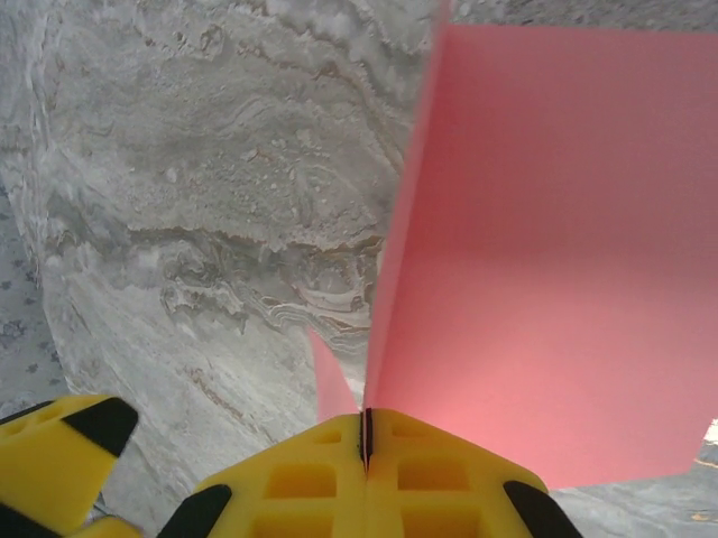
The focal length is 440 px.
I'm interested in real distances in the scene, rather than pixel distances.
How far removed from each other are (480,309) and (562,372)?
0.038 meters

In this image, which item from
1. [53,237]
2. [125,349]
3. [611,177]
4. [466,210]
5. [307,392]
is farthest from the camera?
[53,237]

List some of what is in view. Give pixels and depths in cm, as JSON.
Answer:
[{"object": "pink wing", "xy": [550, 247], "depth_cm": 15.5}]

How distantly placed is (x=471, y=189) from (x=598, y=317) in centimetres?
6.4

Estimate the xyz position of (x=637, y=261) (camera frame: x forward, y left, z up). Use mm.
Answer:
(140, -90, 3)

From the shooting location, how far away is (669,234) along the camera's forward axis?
0.440 feet

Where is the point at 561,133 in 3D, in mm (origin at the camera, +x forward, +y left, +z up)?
(145, -67, 45)

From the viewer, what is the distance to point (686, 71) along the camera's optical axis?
4.85 inches

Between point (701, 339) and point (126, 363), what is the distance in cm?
44.1

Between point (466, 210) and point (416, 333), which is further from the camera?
point (416, 333)

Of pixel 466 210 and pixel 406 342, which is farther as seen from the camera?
pixel 406 342

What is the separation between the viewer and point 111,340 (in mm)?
424

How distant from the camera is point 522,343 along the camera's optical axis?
16.9 centimetres

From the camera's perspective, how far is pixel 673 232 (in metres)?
0.133

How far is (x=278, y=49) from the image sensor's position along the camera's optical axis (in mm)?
212

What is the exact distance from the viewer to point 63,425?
0.564ft

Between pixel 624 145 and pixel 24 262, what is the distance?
69.0cm

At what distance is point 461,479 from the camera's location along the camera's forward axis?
67 mm
